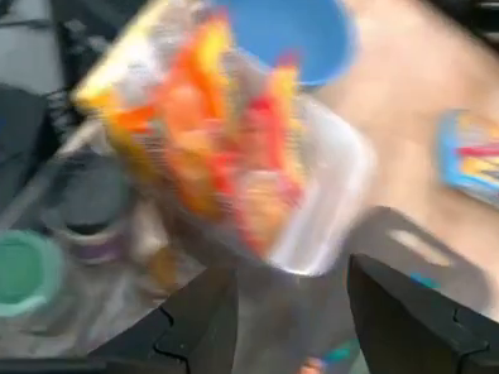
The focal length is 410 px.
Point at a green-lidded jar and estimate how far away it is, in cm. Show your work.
Pixel: (9, 271)
Opposite edges: (3, 320), (36, 234)
Size in pixels = sqrt((36 - 3)**2 + (320 - 234)**2) = 92 px
Real size ~ 4.4 cm
Depth = focal length * real size / size in pixels = 410 * 4.4 / 92 = 19.6 cm
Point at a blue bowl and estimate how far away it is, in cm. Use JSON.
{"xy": [286, 15], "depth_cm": 43.3}
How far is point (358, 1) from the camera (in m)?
0.530
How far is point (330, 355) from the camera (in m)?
0.355
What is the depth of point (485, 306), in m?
0.344
